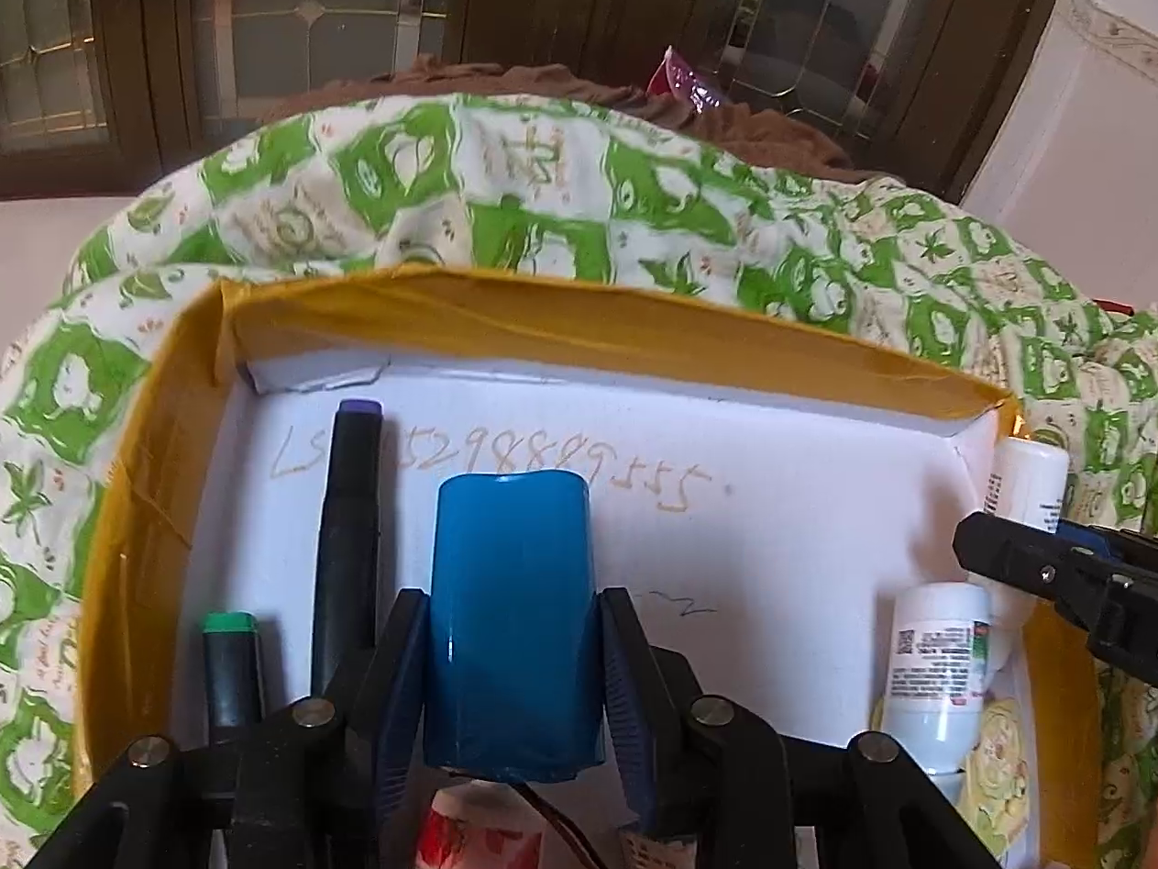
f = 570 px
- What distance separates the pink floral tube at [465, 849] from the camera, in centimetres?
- 9.3 cm
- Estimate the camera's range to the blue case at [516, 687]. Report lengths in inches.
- 4.0 in
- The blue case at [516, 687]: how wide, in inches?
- 1.3 in
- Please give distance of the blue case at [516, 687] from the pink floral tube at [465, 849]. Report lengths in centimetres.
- 3.6 cm
